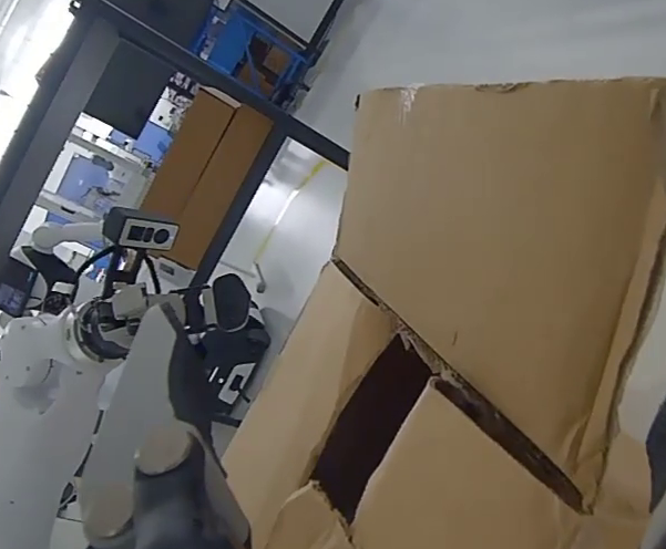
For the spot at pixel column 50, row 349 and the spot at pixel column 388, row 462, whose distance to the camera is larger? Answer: the spot at pixel column 50, row 349
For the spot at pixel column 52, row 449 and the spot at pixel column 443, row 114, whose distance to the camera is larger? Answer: the spot at pixel column 52, row 449
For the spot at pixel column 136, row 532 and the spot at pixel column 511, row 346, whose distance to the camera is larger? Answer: the spot at pixel column 511, row 346
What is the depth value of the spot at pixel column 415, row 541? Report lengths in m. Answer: 0.184 metres
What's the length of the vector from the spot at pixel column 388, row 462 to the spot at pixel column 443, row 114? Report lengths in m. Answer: 0.152 metres
